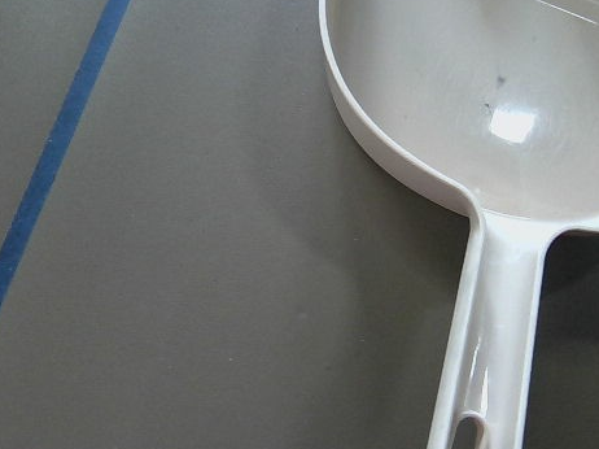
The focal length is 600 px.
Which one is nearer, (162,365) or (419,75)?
(162,365)

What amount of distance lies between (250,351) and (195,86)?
133 mm

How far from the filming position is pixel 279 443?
0.279 meters

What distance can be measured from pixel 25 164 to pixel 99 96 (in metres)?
0.047

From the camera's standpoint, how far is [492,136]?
30.8 cm

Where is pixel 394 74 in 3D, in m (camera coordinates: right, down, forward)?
(0.049, -0.078, 0.310)

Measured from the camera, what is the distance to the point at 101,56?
0.305 meters

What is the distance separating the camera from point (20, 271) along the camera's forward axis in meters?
0.285

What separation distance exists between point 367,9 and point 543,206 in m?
0.138

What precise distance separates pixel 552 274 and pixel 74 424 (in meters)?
0.238

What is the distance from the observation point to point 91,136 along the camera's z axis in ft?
0.976

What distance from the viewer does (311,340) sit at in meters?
0.287

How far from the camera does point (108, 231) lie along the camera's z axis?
291mm

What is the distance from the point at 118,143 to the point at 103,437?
5.34 inches

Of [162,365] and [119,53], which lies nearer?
[162,365]

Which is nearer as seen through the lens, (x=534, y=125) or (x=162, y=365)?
(x=162, y=365)

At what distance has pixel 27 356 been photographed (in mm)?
279

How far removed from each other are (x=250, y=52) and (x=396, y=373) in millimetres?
175

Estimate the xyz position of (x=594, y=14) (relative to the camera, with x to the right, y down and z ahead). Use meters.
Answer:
(0.164, -0.117, 0.324)

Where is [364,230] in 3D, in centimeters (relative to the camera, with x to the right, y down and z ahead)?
(3.3, 0.3, 29.8)

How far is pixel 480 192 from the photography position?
0.302m
